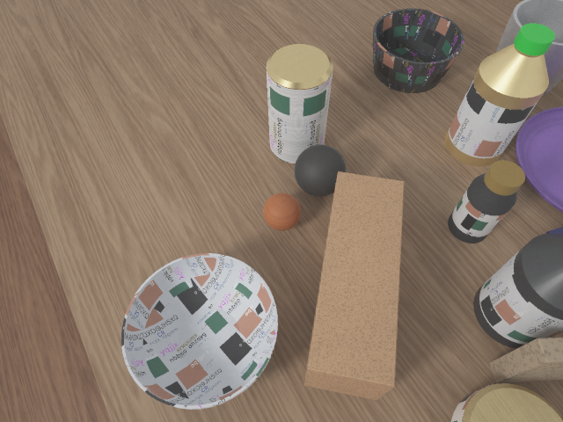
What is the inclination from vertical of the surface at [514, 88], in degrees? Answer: about 34 degrees
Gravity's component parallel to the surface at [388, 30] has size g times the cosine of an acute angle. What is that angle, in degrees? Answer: about 11 degrees
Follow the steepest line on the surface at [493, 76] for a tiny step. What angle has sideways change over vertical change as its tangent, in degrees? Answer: about 34 degrees
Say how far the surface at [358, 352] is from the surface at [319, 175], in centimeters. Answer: about 18.5 centimetres
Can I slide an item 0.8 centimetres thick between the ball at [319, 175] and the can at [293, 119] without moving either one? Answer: no
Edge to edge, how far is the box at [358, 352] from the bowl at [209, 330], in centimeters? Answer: about 2.8 centimetres
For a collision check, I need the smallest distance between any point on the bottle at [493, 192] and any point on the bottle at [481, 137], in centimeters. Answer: about 6.5 centimetres
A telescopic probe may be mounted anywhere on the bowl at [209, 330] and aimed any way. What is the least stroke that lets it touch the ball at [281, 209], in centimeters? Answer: about 6.2 centimetres
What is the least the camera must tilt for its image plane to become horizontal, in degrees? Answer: about 32 degrees
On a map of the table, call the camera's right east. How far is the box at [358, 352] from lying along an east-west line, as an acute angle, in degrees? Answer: about 79 degrees
